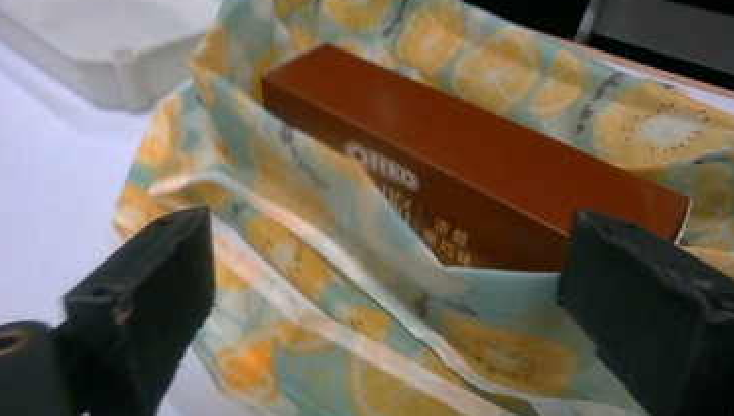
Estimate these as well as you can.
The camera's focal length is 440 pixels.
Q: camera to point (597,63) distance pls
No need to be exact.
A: Estimated at 8 in.
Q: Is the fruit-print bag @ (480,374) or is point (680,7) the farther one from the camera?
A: Point (680,7) is the more distant one.
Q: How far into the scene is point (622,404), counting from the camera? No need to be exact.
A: Point (622,404) sits about 5 in away.
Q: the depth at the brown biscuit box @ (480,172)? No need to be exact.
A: It's 7 in away.
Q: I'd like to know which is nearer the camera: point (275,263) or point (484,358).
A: Point (484,358) is nearer.
